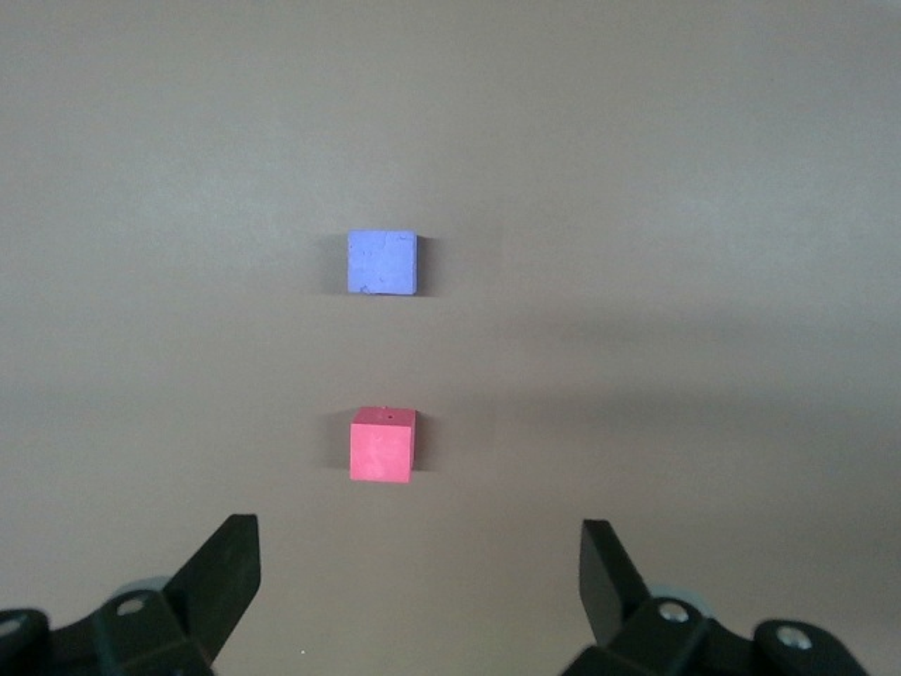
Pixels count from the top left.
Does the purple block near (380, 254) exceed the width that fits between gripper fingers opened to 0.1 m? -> no
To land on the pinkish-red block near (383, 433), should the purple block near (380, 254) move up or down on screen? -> down
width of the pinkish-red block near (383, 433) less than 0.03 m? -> no
